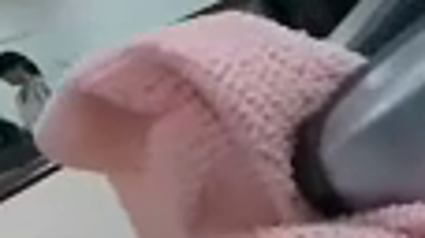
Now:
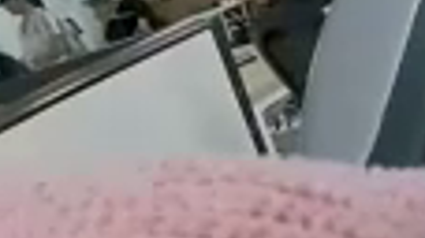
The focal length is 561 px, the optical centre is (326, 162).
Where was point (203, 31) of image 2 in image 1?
hidden
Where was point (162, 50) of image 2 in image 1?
hidden
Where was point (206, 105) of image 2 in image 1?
hidden
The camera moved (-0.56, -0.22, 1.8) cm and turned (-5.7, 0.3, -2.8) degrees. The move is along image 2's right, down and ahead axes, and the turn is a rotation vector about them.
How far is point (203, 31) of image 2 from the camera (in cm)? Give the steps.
In image 1: hidden, so can't triangulate
Depth ≈ 130.1 cm
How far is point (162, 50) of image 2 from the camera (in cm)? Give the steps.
In image 1: hidden, so can't triangulate
Depth ≈ 119.7 cm
